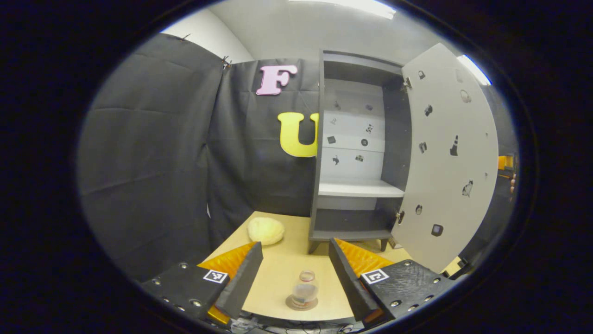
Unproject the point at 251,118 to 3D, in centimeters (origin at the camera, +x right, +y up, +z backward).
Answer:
(-29.1, 37.6, -90.5)

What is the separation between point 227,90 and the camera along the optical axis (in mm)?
881

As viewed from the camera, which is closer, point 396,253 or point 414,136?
point 414,136

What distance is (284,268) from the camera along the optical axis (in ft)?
1.51

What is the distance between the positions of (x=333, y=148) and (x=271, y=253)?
65.1 centimetres

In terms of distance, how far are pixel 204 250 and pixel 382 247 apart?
3.716 ft

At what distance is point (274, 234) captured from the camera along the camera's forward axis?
0.60m

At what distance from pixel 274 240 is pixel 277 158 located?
0.53m

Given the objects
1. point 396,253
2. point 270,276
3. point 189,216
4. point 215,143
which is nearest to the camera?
point 270,276

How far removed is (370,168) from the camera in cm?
72.1

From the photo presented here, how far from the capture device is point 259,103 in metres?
0.90

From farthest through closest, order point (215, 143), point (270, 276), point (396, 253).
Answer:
point (215, 143) > point (396, 253) > point (270, 276)

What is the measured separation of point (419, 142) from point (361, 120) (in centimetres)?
38.0

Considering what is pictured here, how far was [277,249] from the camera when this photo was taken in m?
0.58

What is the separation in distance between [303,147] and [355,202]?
470mm

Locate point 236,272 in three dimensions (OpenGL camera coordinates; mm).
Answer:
(-44, -87, -77)

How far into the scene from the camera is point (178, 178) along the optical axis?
664 mm

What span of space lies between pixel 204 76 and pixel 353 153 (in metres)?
1.17

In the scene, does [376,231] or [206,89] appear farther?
[206,89]

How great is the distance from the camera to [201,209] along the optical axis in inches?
32.18

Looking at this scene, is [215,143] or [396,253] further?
[215,143]

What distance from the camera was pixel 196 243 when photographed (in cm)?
72.1

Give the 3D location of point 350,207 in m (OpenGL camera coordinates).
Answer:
(0.302, -0.242, -0.750)
